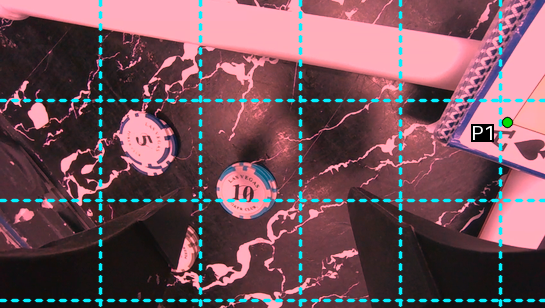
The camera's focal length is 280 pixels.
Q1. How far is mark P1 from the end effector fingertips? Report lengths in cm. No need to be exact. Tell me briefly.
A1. approx 11 centimeters

